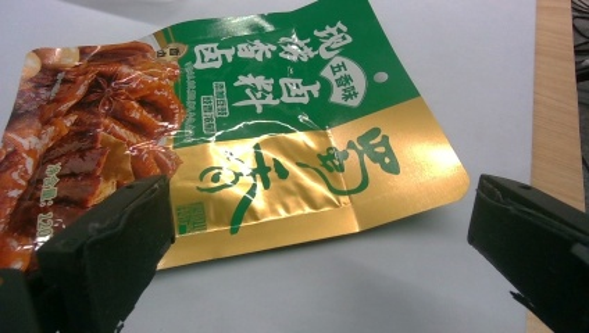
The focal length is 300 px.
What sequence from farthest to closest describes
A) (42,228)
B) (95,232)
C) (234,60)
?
(234,60) > (42,228) > (95,232)

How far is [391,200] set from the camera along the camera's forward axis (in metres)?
0.138

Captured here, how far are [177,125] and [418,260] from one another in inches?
5.57

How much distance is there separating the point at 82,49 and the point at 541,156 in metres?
0.309

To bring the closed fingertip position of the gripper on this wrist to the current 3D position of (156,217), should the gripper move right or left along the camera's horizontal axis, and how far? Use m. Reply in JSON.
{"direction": "left", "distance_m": 0.045}

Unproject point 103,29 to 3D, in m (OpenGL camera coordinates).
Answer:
(-0.149, 0.107, -0.235)

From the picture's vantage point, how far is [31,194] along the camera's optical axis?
0.147 m

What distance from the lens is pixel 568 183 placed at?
185 mm

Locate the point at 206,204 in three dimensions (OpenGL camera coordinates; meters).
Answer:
(-0.041, -0.018, -0.143)

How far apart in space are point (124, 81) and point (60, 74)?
0.045 metres

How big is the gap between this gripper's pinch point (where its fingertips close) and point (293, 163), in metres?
0.043

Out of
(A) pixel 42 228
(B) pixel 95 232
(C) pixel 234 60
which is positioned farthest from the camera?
(C) pixel 234 60

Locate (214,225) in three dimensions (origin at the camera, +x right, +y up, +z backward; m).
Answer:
(-0.037, -0.028, -0.140)

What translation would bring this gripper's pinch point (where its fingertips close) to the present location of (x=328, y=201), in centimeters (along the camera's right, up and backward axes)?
(0.8, -1.1, -3.2)

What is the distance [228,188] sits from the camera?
0.481 ft

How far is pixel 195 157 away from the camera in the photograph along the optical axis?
15.3cm

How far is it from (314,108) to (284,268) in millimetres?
88

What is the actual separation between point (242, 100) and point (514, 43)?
0.217m

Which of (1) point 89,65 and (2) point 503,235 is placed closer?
(2) point 503,235

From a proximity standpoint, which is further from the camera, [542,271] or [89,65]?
[89,65]

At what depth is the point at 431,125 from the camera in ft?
0.486

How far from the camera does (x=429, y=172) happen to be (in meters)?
0.138

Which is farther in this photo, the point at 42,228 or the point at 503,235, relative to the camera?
the point at 42,228

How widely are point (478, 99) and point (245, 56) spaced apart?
0.157 m

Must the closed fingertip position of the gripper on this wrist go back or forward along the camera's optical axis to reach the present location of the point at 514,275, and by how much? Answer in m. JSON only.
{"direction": "back", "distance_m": 0.039}

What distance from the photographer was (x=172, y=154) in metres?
0.153

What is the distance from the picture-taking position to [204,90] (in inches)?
6.85
